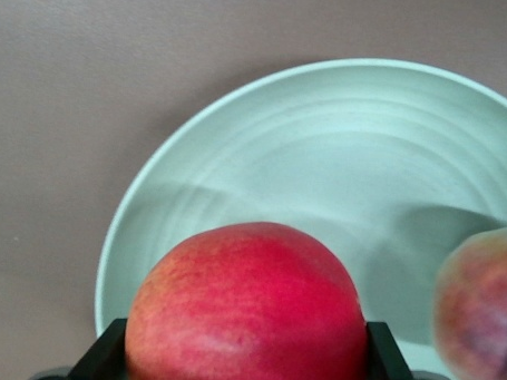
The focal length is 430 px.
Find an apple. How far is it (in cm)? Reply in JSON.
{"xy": [246, 327], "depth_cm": 11.9}
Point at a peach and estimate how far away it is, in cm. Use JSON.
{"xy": [494, 282], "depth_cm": 14.8}
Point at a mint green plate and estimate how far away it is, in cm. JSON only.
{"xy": [387, 158], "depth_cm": 20.3}
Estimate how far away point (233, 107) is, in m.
0.184
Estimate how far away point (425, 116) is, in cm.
19.8
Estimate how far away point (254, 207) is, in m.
0.203
